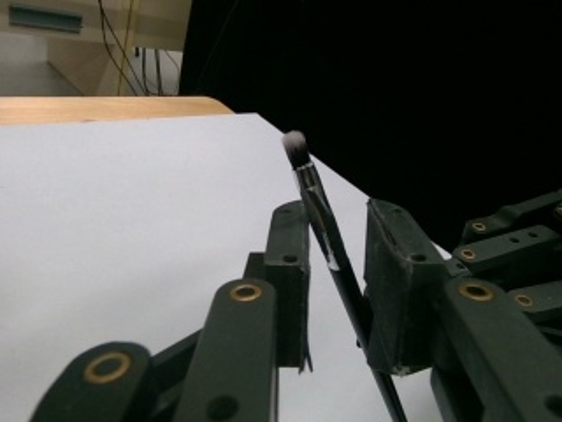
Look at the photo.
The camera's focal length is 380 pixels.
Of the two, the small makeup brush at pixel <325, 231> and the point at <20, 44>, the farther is the point at <20, 44>.
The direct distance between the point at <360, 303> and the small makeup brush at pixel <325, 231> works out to 3.4 cm.
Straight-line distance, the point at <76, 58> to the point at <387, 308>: 199.4 cm.
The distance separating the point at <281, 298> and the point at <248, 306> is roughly 1.2 cm.
